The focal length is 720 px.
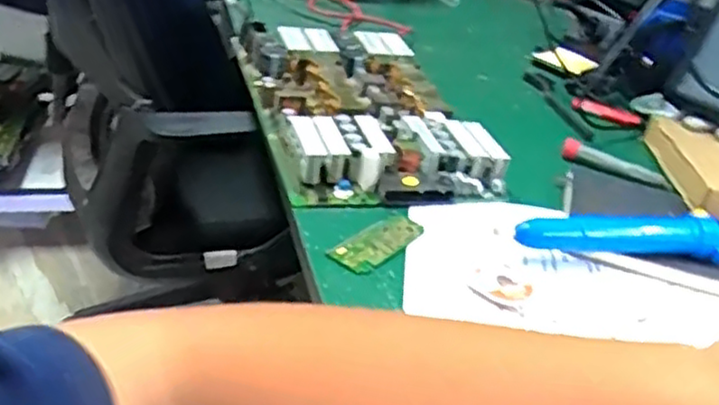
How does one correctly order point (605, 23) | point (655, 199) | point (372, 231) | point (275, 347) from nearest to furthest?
point (275, 347) < point (372, 231) < point (655, 199) < point (605, 23)

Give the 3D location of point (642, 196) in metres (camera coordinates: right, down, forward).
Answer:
(0.268, -0.006, 0.681)

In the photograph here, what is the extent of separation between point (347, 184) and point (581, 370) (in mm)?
331

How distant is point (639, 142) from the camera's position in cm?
82.5

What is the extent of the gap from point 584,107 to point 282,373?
70.6cm

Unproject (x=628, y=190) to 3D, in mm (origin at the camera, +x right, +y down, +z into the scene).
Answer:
(257, -12, 686)

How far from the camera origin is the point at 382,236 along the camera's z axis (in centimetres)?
55.8

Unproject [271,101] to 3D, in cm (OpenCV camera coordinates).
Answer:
(-8.8, -10.1, 72.0)

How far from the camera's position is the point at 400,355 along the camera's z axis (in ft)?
0.94

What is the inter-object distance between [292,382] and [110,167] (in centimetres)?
79.4

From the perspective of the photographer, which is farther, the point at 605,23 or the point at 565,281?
the point at 605,23

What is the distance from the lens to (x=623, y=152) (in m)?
0.80

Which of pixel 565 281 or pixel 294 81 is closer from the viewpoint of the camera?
pixel 565 281

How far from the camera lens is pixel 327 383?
27.4 centimetres

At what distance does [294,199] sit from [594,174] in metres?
0.30

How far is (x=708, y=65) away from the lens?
2.591 feet

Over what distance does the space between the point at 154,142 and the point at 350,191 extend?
43.1 centimetres

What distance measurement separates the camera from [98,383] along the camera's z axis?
0.799 feet

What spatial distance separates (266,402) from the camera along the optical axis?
0.27 metres

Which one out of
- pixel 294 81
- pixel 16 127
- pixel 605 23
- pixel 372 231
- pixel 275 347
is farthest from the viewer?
pixel 16 127

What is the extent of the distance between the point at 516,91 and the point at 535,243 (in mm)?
378

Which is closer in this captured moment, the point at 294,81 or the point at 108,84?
the point at 294,81

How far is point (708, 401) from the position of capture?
1.045 ft
